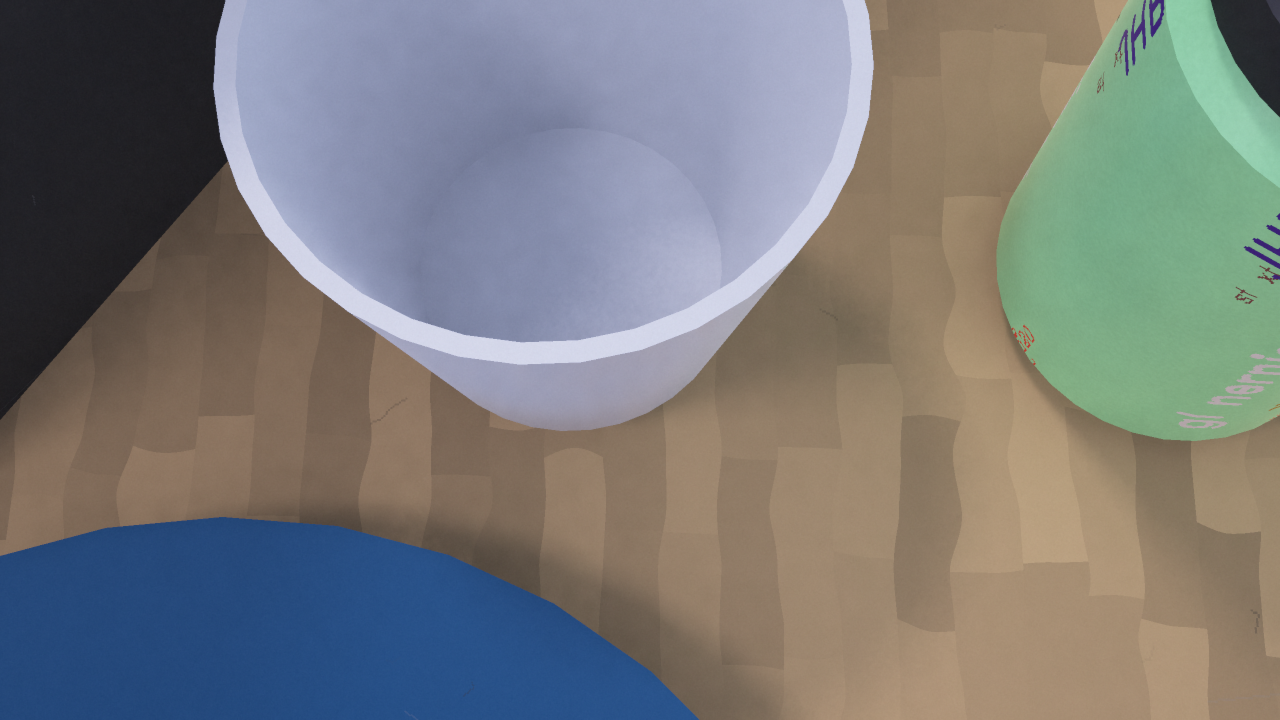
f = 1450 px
Q: Looking at this photo, is point (x=735, y=321) farther from the camera than the cup seen at (x=544, y=176)?
A: No.
Q: Looking at this photo, is point (x=669, y=380) farther from the camera than point (x=1122, y=64)?
A: Yes.
Q: Looking at this photo, is point (x=466, y=675) farther from the camera than point (x=876, y=49)?
A: No.
Q: what is distance of point (x=307, y=155) to the camera
(in metres)
A: 0.222 metres.
Q: What depth does the camera see point (x=63, y=588) at? (in metres)
A: 0.239 metres.
Q: Roughly how far is the cup seen at (x=544, y=176) from point (x=669, y=380) in the actual scene? (in metres)
A: 0.065 metres.
